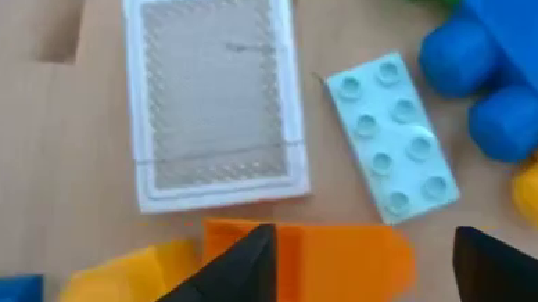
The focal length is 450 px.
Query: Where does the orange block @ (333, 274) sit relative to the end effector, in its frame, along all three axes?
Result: 0.9 cm to the left, 2.0 cm down, 1.8 cm forward
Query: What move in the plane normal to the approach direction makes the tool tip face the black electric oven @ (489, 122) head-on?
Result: not in view
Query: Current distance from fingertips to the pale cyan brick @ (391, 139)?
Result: 7.1 cm
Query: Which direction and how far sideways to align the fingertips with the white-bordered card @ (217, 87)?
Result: 5.2 cm to the left
